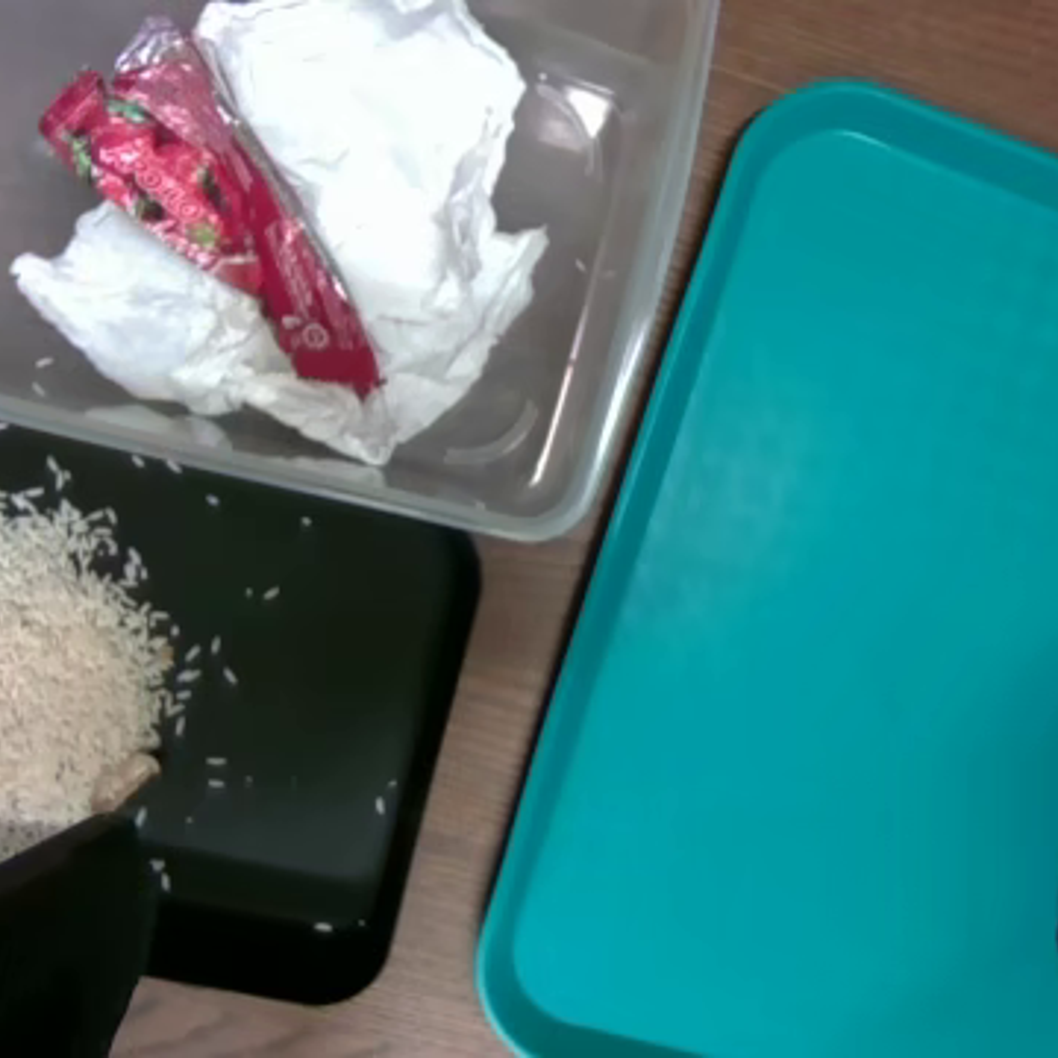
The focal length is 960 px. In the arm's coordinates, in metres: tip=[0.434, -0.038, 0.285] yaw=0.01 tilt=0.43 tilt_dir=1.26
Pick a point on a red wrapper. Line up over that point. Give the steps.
Red wrapper: at (148, 136)
Spot straight below the gripper: (504, 579)
Gap right in the picture ≈ -0.121 m
Gap up in the picture ≈ 0.152 m
Picture right, in the arm's axes = (cos(yaw), sin(yaw)) = (cos(0.01), sin(0.01)) = (1.000, 0.010)
Picture up, in the arm's axes = (-sin(yaw), cos(yaw)) = (-0.010, 1.000)
Move = gap right × picture right + gap up × picture up = -0.121 × (1.000, 0.010) + 0.152 × (-0.010, 1.000) = (-0.123, 0.151) m
Target = tip + move = (0.434, -0.038) + (-0.123, 0.151) = (0.311, 0.113) m
Length of the move = √((-0.123)² + 0.151²) = 0.195 m
Lined up to begin with (within 0.02 m)? 0.195 ≥ 0.02, so no
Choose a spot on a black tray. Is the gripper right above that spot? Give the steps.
Black tray: at (286, 850)
Spot straight below the gripper: (504, 579)
Gap right in the picture ≈ -0.085 m
Gap up in the picture ≈ -0.107 m
Picture right, in the arm's axes = (cos(yaw), sin(yaw)) = (cos(0.01), sin(0.01)) = (1.000, 0.010)
Picture up, in the arm's axes = (-sin(yaw), cos(yaw)) = (-0.010, 1.000)
Move = gap right × picture right + gap up × picture up = -0.085 × (1.000, 0.010) + (-0.107) × (-0.010, 1.000) = (-0.084, -0.108) m
Target = tip + move = (0.434, -0.038) + (-0.084, -0.108) = (0.350, -0.146) m
Length of the move = √((-0.084)² + (-0.108)²) = 0.137 m
Lined up (within 0.02 m)? 0.137 ≥ 0.02, so no
